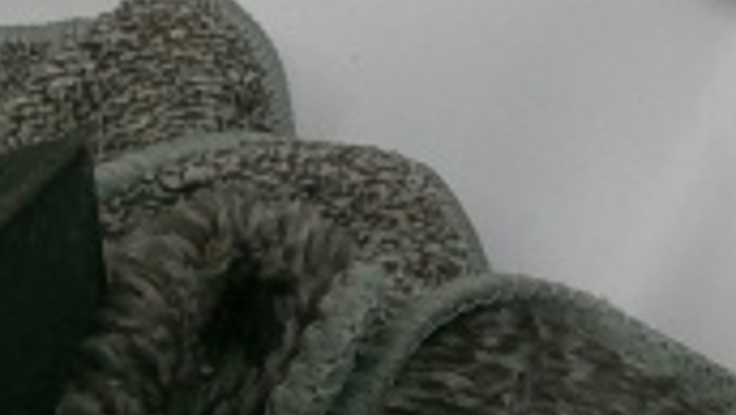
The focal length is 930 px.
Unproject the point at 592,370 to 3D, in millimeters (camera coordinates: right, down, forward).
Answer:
(34, 24, 140)

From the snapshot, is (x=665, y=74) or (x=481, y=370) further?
(x=665, y=74)

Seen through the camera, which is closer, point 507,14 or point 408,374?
point 408,374

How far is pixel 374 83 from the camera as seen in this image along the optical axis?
0.20 metres

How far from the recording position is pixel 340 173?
0.15m

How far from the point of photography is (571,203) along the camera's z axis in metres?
0.18

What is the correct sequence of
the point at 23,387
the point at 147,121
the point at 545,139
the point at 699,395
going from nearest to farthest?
1. the point at 23,387
2. the point at 699,395
3. the point at 147,121
4. the point at 545,139

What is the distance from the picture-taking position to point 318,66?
0.20m

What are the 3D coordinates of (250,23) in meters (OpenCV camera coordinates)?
(-0.022, -0.035, 0.178)

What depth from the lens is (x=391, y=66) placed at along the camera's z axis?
20.1cm

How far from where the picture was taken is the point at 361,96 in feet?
0.65

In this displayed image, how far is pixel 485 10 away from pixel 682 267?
0.236ft

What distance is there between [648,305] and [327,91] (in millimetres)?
79

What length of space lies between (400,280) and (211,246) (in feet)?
0.09

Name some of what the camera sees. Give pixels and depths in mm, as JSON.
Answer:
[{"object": "cloth", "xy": [400, 412], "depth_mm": 138}]

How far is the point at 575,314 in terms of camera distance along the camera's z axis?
0.460 feet

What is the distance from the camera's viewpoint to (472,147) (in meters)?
0.19

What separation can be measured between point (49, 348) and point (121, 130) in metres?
0.08
